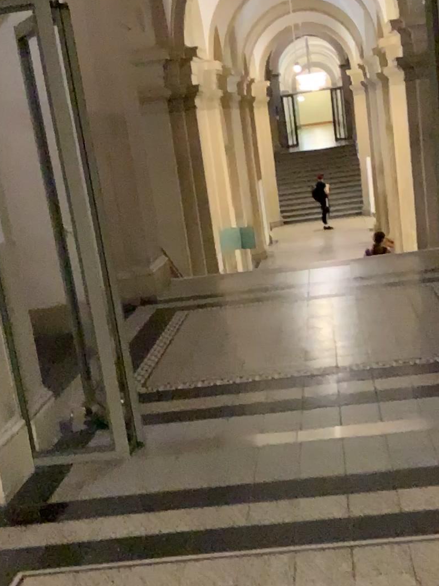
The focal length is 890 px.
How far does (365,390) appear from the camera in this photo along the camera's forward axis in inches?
189

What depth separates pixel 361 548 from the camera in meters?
3.12

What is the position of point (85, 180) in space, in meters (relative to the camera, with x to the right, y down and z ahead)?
(-0.61, -0.51, 4.13)

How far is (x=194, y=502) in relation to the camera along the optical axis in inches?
147

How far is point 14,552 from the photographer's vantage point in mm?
3490

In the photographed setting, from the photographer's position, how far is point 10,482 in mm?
4172

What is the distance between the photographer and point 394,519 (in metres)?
3.31

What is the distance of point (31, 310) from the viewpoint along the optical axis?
15.4ft

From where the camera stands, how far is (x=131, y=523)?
3614mm

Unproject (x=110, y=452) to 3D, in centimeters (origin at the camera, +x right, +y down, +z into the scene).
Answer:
(-54, 80, 444)

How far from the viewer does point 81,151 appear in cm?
411

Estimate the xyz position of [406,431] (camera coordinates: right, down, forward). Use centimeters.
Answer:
(89, 66, 414)
